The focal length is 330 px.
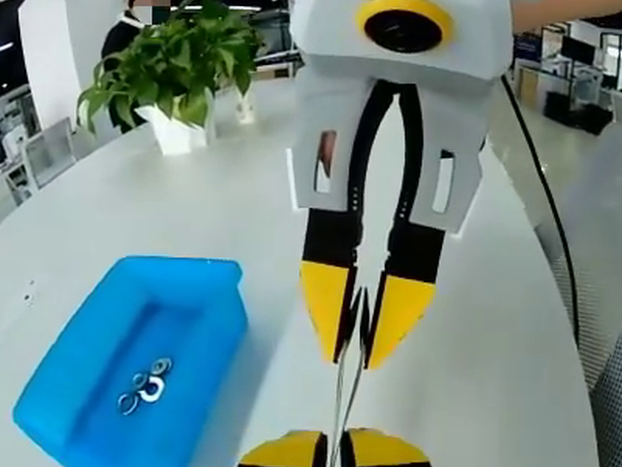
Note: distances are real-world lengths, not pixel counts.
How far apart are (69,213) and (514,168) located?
2949 millimetres

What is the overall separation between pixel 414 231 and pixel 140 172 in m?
0.63

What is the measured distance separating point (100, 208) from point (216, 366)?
452mm

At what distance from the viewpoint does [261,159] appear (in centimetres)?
54.0

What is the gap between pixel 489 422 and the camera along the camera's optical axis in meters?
0.15

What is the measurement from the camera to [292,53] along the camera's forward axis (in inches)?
69.12

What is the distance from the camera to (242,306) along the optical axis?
0.743ft

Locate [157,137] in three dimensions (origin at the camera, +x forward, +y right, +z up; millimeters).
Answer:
(652, -339, 223)

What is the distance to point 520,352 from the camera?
7.24 inches

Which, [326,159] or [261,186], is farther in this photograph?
[261,186]

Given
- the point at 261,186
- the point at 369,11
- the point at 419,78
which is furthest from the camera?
the point at 261,186

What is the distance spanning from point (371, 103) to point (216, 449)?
199mm

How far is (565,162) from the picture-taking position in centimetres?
257.9

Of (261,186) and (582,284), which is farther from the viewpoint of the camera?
(261,186)

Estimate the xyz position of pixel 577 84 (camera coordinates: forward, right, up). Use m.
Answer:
(3.469, 4.045, 2.583)

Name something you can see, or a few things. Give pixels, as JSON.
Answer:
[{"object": "tweezers", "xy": [348, 391]}]

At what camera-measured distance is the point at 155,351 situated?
0.22m

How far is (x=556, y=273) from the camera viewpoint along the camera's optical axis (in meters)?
0.26
